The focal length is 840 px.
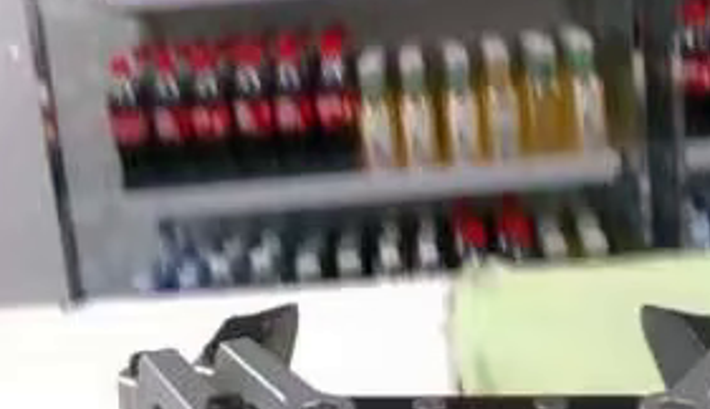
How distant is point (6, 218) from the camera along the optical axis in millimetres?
1880

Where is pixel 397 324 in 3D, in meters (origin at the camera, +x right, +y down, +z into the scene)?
(0.028, 0.074, 0.532)

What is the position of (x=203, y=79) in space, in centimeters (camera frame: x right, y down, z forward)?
(-19.8, -16.6, 110.7)

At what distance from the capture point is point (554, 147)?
3.750 ft

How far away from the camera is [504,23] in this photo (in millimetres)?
1356

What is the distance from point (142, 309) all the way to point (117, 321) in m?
0.02

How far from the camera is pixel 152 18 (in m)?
1.37

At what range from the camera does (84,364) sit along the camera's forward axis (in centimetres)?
53.5

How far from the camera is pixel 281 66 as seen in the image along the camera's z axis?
1.11 metres

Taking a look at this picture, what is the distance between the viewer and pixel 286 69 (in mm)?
1102

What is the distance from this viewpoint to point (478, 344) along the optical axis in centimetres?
49.2

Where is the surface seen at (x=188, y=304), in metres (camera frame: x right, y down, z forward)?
(-0.113, 0.067, 0.596)

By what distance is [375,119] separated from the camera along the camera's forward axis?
3.678 ft
